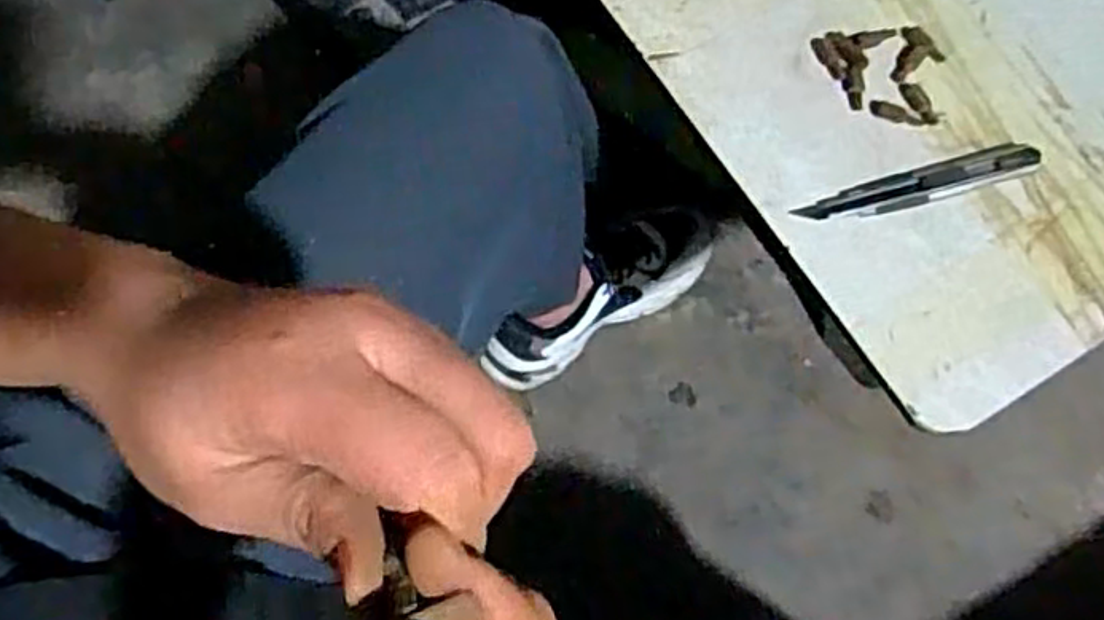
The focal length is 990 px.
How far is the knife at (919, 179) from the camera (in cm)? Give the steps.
Edge pixels: (803, 219), (1040, 152)
Physical span parallel to the image plane ~ 14.8 cm
Apparent span = sqrt((1040 - 803)**2 + (219 - 152)**2) = 246 px
Depth = focal length * physical span / apparent span = 990 * 14.8 / 246 = 59.6 cm
